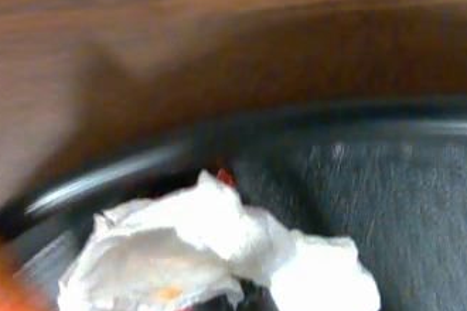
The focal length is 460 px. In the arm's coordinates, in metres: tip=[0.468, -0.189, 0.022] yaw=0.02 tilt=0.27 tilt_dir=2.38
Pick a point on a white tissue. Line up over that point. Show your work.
White tissue: pixel (174, 243)
Going straight down, the gripper lands at: (255, 237)
Error right in the image: about -0.013 m
Error up in the image: about 0.011 m
Image right, in the arm's axes = (cos(yaw), sin(yaw)) = (cos(0.02), sin(0.02)) = (1.000, 0.020)
Image up, in the arm's axes = (-sin(yaw), cos(yaw)) = (-0.020, 1.000)
Move = error right * image right + error up * image up = -0.013 * (1.000, 0.020) + 0.011 * (-0.020, 1.000) = (-0.013, 0.011) m
New position = tip + move = (0.468, -0.189) + (-0.013, 0.011) = (0.455, -0.178) m
Length of the move = sqrt((-0.013)^2 + 0.011^2) = 0.017 m
Lined up already (within 0.02 m)? 0.017 < 0.02, so yes
